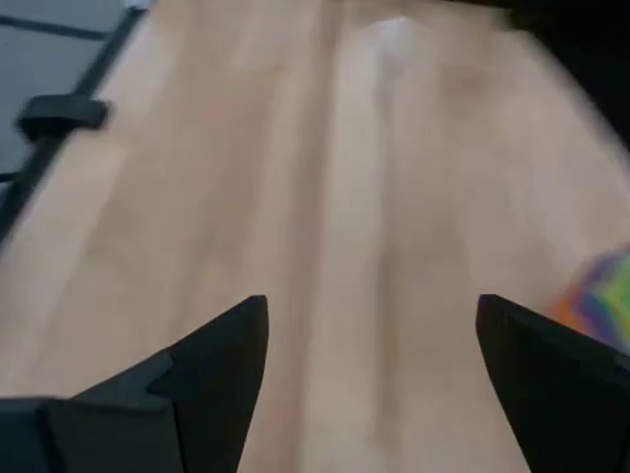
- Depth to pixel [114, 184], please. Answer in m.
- Approximately 0.281 metres.
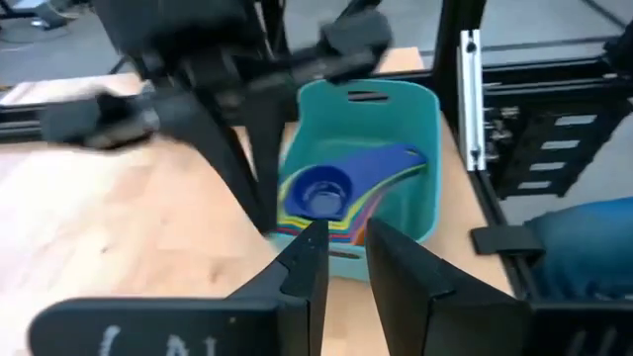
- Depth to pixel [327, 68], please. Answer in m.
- Approximately 0.172 metres.
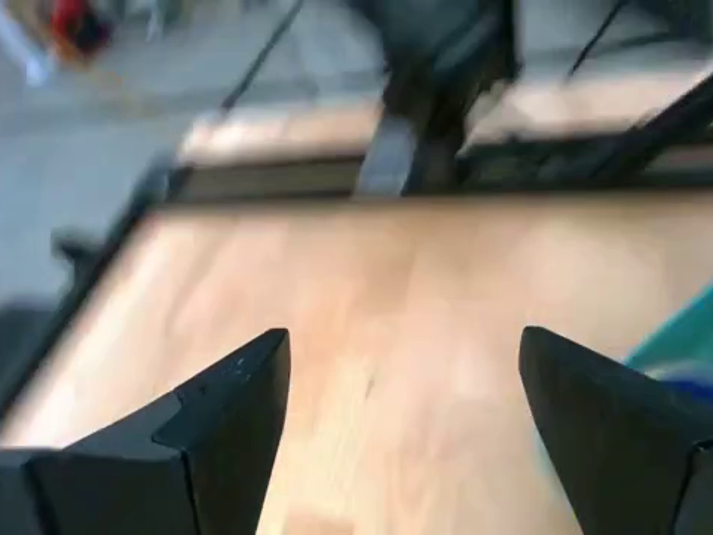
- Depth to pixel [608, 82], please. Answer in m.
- Approximately 0.480 metres.
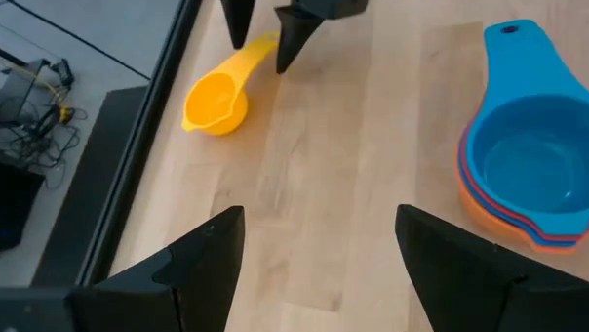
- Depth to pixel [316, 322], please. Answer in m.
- Approximately 0.234 metres.
